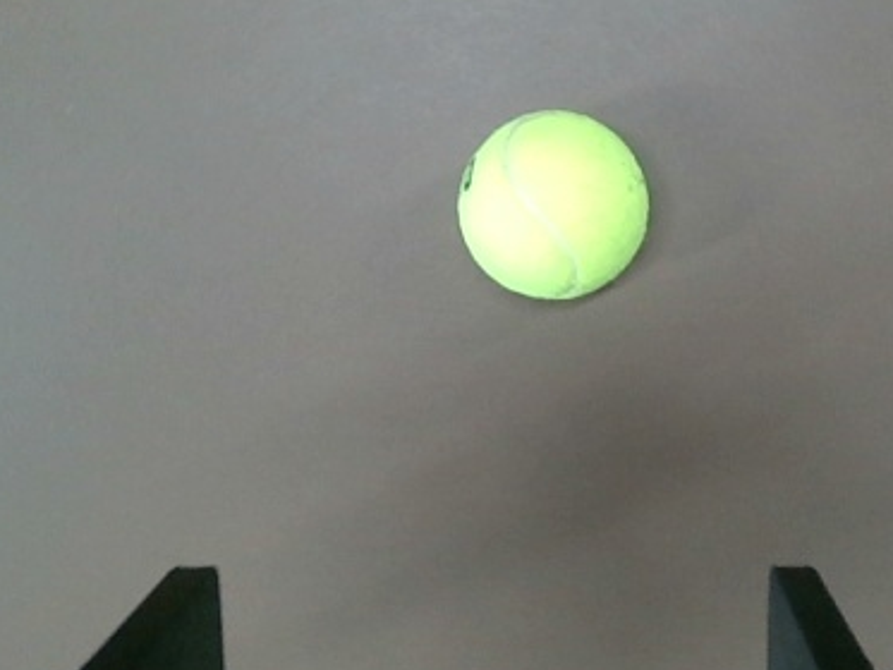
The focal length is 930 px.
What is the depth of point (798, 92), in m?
0.343
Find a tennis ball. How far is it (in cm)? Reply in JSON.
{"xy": [551, 197], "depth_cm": 29.8}
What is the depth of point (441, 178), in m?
0.351
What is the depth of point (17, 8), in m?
0.349
